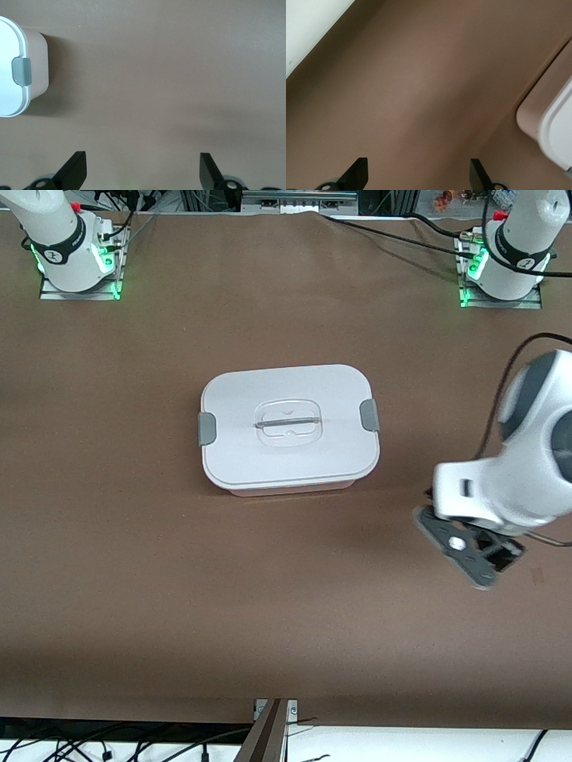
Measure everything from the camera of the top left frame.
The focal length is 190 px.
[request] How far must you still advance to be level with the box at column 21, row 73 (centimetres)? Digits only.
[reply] 28
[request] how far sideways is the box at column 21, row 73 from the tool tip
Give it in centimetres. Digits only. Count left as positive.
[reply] +30
